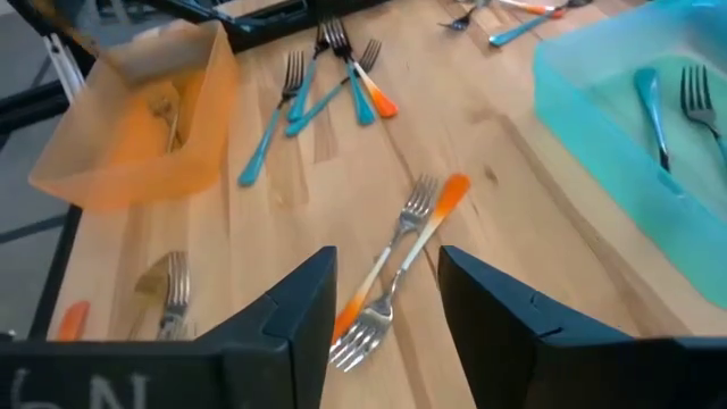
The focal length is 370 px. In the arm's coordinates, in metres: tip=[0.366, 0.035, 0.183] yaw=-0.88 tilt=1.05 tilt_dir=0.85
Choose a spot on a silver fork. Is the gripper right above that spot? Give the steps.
Silver fork: pixel (698, 108)
Going straight down, the gripper lands at: (446, 391)
Gap right in the picture ≈ 0.255 m
Gap up in the picture ≈ 0.220 m
Picture right, in the arm's axes = (cos(yaw), sin(yaw)) = (cos(-0.88), sin(-0.88)) = (0.637, -0.771)
Picture up, in the arm's axes = (-sin(yaw), cos(yaw)) = (0.771, 0.637)
Move = gap right × picture right + gap up × picture up = 0.255 × (0.637, -0.771) + 0.220 × (0.771, 0.637) = (0.332, -0.056) m
New position = tip + move = (0.366, 0.035) + (0.332, -0.056) = (0.698, -0.021) m
Distance to move = √(0.332² + (-0.056)²) = 0.337 m
Lined up (within 0.02 m)? 0.337 ≥ 0.02, so no
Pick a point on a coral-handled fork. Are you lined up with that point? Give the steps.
Coral-handled fork: pixel (359, 341)
Going straight down, the gripper lands at: (446, 391)
Gap right in the picture ≈ -0.060 m
Gap up in the picture ≈ 0.037 m
Picture right, in the arm's axes = (cos(yaw), sin(yaw)) = (cos(-0.88), sin(-0.88)) = (0.637, -0.771)
Picture up, in the arm's axes = (-sin(yaw), cos(yaw)) = (0.771, 0.637)
Move = gap right × picture right + gap up × picture up = -0.060 × (0.637, -0.771) + 0.037 × (0.771, 0.637) = (-0.010, 0.070) m
New position = tip + move = (0.366, 0.035) + (-0.010, 0.070) = (0.356, 0.105) m
Distance to move = √((-0.010)² + 0.070²) = 0.071 m
Lined up (within 0.02 m)? 0.071 ≥ 0.02, so no
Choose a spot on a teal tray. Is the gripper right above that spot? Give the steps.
Teal tray: pixel (665, 35)
Going straight down, the gripper lands at: (446, 391)
Gap right in the picture ≈ 0.254 m
Gap up in the picture ≈ 0.298 m
Picture right, in the arm's axes = (cos(yaw), sin(yaw)) = (cos(-0.88), sin(-0.88)) = (0.637, -0.771)
Picture up, in the arm's axes = (-sin(yaw), cos(yaw)) = (0.771, 0.637)
Move = gap right × picture right + gap up × picture up = 0.254 × (0.637, -0.771) + 0.298 × (0.771, 0.637) = (0.392, -0.006) m
New position = tip + move = (0.366, 0.035) + (0.392, -0.006) = (0.758, 0.029) m
Distance to move = √(0.392² + (-0.006)²) = 0.392 m
Lined up (within 0.02 m)? 0.392 ≥ 0.02, so no
